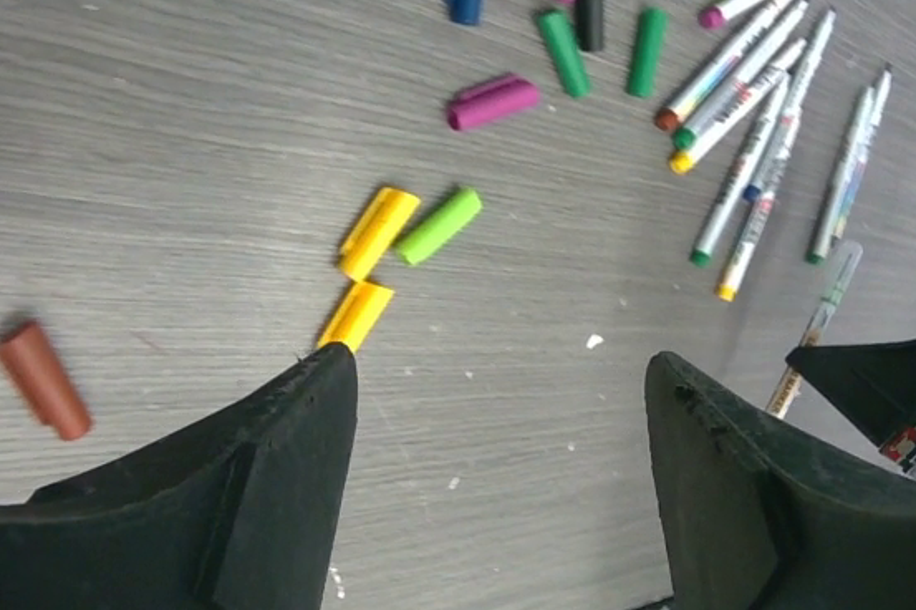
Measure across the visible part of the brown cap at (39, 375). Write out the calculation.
True size ≈ 4.1 cm
Opposite edges: (12, 330), (77, 436)
Apparent size = sqrt((77 - 12)^2 + (436 - 330)^2) = 124 px
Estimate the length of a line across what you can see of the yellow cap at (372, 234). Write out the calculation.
True size ≈ 3.9 cm
Opposite edges: (345, 272), (403, 192)
Apparent size = sqrt((403 - 345)^2 + (272 - 192)^2) = 99 px
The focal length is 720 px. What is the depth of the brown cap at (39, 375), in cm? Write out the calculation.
Distance from the camera = focal length * true size / apparent size = 720 * 4.1 / 124 = 23.8 cm
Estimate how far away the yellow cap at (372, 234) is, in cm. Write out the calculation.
Distance from the camera = focal length * true size / apparent size = 720 * 3.9 / 99 = 28.4 cm
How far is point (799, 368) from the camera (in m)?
0.432
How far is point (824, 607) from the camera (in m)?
0.064
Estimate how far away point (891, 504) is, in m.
0.064
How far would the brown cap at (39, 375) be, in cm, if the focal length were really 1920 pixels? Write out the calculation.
Distance from the camera = focal length * true size / apparent size = 1920 * 4.1 / 124 = 63.5 cm
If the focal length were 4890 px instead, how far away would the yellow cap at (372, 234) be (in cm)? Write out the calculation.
Distance from the camera = focal length * true size / apparent size = 4890 * 3.9 / 99 = 192.6 cm
